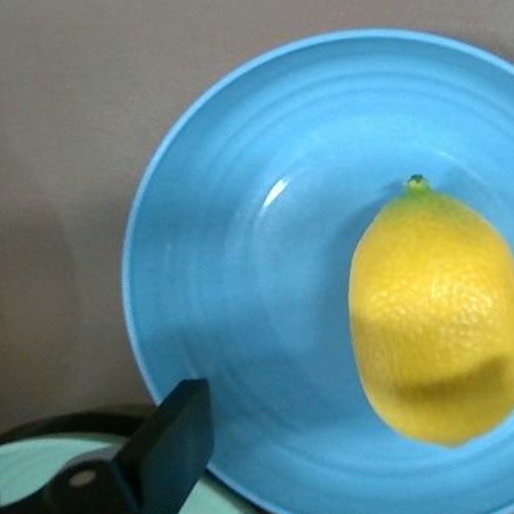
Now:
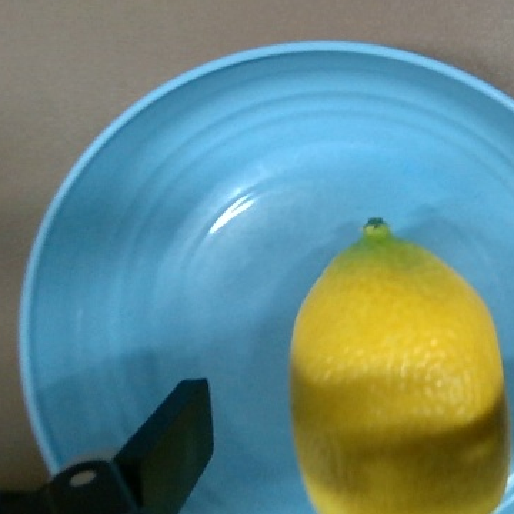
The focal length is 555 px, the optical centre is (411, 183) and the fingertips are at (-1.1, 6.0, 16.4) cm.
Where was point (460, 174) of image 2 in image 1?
[485, 141]
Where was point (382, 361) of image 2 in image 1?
[429, 281]
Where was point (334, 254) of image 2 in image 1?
[383, 205]
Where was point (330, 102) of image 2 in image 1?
[375, 80]
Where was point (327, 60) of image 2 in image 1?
[371, 45]
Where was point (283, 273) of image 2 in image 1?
[335, 226]
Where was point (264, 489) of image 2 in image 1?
[319, 411]
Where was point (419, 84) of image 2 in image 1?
[449, 64]
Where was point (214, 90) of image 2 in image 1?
[279, 72]
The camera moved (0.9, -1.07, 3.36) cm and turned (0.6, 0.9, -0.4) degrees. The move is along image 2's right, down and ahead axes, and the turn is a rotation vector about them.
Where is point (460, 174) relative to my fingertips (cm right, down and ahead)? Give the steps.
In image 1: (485, 141)
Lens distortion: small
Without the rotation = (485, 141) rotated by (-0.6, -0.9, 0.4) degrees = (476, 147)
Disparity in y = 147 - 174 = -27 px
Pixels from centre = 147 - 183 = -36 px
Depth = (focal length * move down - pixels from centre * move ahead) / disparity = (555 * (-1.07) - (-36) * 3.36) / (-27) = (-593.85 - (-120.96)) / (-27) = -472.89 / (-27) = 17.5 cm
Right of the camera = (x - centre x) * depth / focal length = (460 - 411) * 17.5 / 555 = 1.5 cm
Down from the camera = (y - centre y) * depth / focal length = (174 - 183) * 17.5 / 555 = -0.3 cm
Offset = (right, down, depth) - fingertips = (1.5, -0.3, 17.5) - (-1.1, 6.0, 16.4) = (2.6, -6.3, 1.1) cm
If I closed now, would that point be between the fingertips? no
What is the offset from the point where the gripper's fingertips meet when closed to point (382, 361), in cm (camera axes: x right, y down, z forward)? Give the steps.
In image 1: (429, 281)
Lens distortion: small
Without the rotation = (429, 281) rotated by (-0.6, -0.9, 0.4) degrees = (420, 287)
Disparity in y = 287 - 361 = -74 px
Pixels from centre = 287 - 183 = 104 px
Depth = (focal length * move down - pixels from centre * move ahead) / disparity = (555 * (-1.07) - 104 * 3.36) / (-74) = (-593.85 - 349.44) / (-74) = -943.29 / (-74) = 12.7 cm
Right of the camera = (x - centre x) * depth / focal length = (382 - 411) * 12.7 / 555 = -0.7 cm
Down from the camera = (y - centre y) * depth / focal length = (361 - 183) * 12.7 / 555 = 4.1 cm
Offset = (right, down, depth) - fingertips = (-0.7, 4.1, 12.7) - (-1.1, 6.0, 16.4) = (0.4, -1.9, -3.7) cm
If I closed now, would that point be between the fingertips? no
